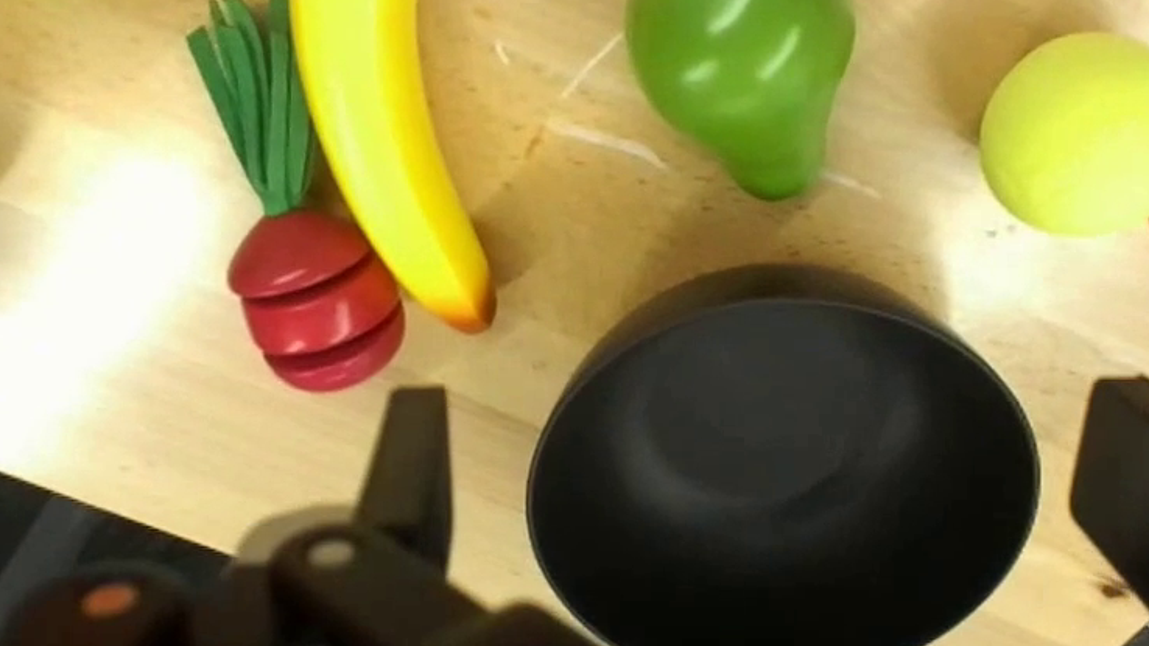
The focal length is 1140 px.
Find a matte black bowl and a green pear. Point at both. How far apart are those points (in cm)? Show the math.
Matte black bowl: at (782, 498), depth ≈ 44.3 cm
Green pear: at (743, 31), depth ≈ 28.9 cm
Offset in the image plane ≈ 13.7 cm
Depth offset = 44.3 − 28.9 = 15.4 cm
Distance = √(offset in the image plane² + depth offset²) = √(13.7² + 15.4²) = 20.6 cm
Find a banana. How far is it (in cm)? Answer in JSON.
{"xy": [361, 78], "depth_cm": 32.9}
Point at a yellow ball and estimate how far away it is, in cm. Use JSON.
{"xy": [1089, 134], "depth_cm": 32.2}
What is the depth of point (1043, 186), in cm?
33.2
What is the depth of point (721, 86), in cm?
29.8
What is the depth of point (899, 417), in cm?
41.8
